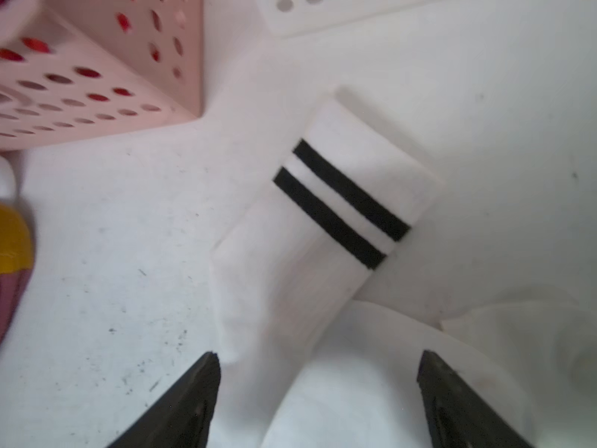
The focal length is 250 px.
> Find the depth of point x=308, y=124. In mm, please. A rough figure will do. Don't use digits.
One hundred forty millimetres.
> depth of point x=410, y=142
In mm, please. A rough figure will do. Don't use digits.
One hundred twenty-four millimetres.
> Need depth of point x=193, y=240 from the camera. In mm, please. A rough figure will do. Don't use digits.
One hundred fifty-four millimetres.
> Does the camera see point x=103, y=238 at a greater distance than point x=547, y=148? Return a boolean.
True
